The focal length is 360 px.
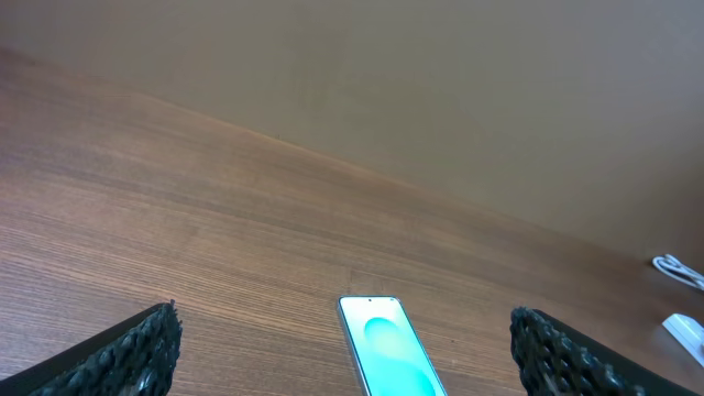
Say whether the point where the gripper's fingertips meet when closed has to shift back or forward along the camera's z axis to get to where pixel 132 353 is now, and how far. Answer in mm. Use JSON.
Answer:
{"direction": "back", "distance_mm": 20}

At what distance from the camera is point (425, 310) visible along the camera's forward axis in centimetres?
37.6

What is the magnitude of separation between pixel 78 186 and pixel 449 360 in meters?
0.390

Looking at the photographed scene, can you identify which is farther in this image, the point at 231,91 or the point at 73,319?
the point at 231,91

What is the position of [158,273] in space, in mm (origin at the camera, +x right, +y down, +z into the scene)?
(-160, 61, 293)

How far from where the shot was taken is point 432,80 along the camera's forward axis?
56.1cm

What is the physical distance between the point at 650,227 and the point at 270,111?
0.798 metres

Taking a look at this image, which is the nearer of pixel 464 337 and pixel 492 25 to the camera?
pixel 464 337

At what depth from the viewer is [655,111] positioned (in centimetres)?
60.5

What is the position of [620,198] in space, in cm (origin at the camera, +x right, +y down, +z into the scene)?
(52.8, -0.1, 69.6)

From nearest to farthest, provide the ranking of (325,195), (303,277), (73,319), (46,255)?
(73,319), (46,255), (303,277), (325,195)

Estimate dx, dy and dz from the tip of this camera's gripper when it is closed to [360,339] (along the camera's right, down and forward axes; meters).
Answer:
(0.007, 0.087, 0.211)

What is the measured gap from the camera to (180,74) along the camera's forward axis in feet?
1.770

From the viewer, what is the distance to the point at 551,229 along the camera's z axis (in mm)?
724

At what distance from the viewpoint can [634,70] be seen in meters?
0.568

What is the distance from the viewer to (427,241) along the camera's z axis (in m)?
0.498

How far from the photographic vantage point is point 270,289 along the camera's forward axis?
1.055ft

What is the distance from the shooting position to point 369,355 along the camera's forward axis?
0.296 meters

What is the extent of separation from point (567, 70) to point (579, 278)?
336mm

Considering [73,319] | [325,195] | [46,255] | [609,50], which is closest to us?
[73,319]

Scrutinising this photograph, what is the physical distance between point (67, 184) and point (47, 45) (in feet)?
1.048

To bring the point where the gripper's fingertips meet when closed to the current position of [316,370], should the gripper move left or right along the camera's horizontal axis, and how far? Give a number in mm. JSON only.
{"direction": "left", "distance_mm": 27}

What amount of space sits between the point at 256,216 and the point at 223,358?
179 millimetres

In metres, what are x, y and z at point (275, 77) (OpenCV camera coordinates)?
(-0.119, -0.187, 0.548)

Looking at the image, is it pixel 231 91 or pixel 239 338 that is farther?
pixel 231 91

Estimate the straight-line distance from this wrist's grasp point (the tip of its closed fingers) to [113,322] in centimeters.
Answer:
22.9

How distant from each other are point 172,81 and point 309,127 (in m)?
0.220
